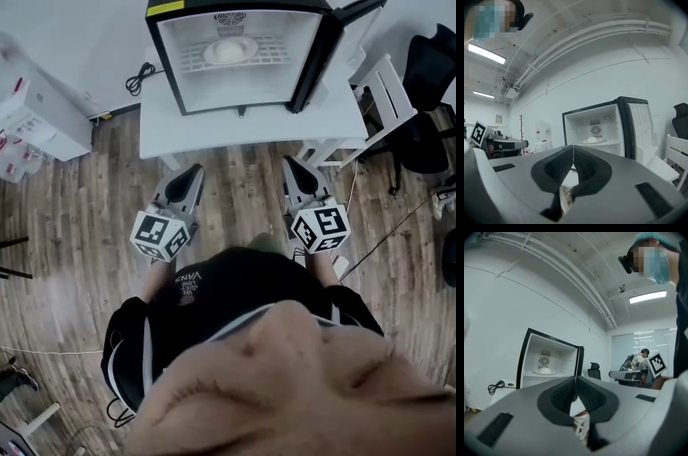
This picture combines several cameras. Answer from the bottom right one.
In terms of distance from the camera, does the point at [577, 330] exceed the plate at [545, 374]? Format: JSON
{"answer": true}
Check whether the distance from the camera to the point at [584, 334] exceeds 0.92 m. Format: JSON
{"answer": true}
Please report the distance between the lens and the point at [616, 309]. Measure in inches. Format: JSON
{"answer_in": 96.6}
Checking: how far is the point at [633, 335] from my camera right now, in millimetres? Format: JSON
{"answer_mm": 2061}
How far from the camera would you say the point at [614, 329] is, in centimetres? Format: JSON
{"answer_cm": 266.6}
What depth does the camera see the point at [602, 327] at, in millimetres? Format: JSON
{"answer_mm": 2686}
